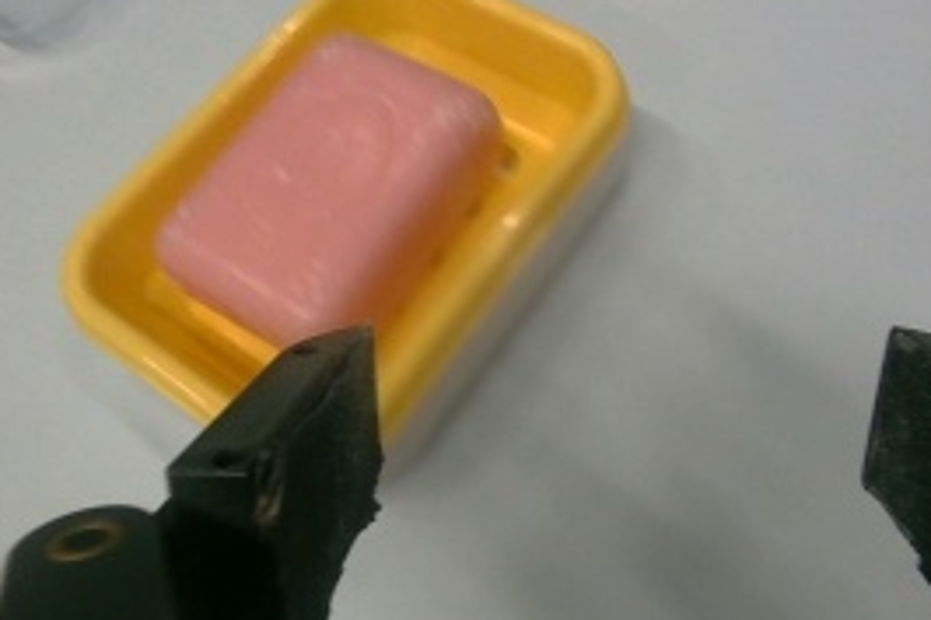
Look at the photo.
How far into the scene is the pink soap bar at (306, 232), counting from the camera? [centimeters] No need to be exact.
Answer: 17 centimeters
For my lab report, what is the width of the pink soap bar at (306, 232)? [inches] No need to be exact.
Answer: 3 inches
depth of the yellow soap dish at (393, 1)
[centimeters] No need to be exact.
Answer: 21 centimeters
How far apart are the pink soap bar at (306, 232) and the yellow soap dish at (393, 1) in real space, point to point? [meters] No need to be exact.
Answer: 0.08 meters
